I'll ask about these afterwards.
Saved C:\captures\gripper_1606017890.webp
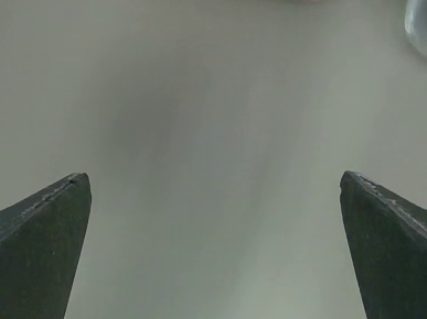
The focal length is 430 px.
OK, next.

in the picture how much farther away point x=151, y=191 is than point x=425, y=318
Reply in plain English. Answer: 7.9 inches behind.
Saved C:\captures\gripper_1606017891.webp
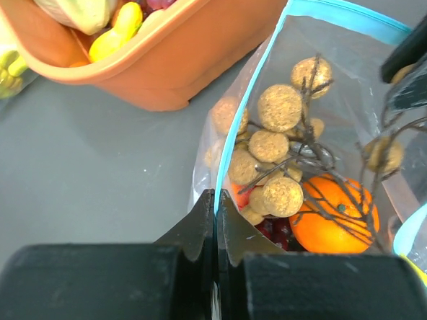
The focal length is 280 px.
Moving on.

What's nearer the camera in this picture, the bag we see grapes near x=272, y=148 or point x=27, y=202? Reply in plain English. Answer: It's the bag we see grapes near x=272, y=148.
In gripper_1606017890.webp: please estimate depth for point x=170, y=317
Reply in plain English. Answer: I'd say 11.3 inches.
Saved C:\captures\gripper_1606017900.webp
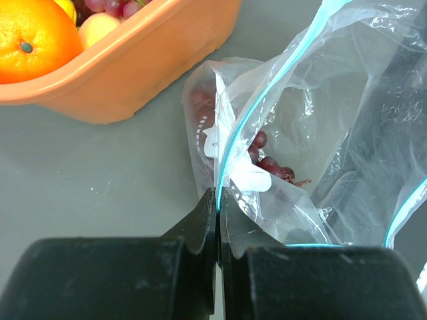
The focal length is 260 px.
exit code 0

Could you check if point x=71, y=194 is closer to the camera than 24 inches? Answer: yes
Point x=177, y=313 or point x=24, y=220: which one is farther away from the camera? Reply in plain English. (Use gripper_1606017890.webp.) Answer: Point x=177, y=313.
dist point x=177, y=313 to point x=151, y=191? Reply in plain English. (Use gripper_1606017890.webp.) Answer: Straight line: 3.2 inches.
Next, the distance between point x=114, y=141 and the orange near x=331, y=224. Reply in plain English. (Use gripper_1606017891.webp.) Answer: Looks like 11.3 inches.
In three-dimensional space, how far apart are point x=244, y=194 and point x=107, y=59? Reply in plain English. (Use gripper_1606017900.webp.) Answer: 4.7 inches
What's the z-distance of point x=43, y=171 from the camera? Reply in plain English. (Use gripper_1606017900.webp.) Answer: About 11.9 inches from the camera.
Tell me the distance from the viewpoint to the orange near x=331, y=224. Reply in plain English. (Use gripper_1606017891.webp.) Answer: Somewhere near 8.3 inches.
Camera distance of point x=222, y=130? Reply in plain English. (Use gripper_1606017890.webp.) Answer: Roughly 11.8 inches.
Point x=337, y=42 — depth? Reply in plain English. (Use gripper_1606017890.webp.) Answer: The depth is 12.3 inches.
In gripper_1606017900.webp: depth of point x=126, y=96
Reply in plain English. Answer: The depth is 9.2 inches.
